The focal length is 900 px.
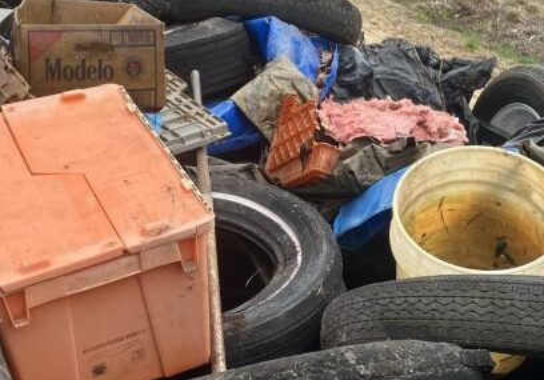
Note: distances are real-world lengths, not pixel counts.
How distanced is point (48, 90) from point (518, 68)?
3053 millimetres

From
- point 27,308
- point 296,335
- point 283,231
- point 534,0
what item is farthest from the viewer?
point 534,0

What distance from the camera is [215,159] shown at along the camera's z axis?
3714 millimetres

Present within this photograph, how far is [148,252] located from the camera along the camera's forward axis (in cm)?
184

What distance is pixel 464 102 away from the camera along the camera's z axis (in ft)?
16.0

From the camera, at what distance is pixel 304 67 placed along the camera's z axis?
4399 millimetres

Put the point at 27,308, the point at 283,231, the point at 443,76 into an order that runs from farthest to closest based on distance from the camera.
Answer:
1. the point at 443,76
2. the point at 283,231
3. the point at 27,308

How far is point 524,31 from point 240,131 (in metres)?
9.21

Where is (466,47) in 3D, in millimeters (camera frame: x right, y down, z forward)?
(2366, -1737, 11130)

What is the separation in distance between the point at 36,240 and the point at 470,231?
195 cm

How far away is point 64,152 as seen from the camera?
2.03m

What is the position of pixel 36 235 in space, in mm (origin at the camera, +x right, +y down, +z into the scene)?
(-472, 91, 1801)

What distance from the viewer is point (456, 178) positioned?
10.4 ft

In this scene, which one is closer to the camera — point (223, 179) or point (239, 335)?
point (239, 335)

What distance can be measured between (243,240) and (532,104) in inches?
84.5

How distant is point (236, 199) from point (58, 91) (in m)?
0.79

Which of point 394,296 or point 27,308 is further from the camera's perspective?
point 394,296

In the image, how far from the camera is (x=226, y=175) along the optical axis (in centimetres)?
340

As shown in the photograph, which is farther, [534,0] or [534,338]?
[534,0]

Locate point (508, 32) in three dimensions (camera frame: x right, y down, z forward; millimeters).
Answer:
(3159, -2097, 12197)

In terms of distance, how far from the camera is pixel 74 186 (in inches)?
76.2

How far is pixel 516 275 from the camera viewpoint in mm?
2445

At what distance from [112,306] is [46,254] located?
203mm
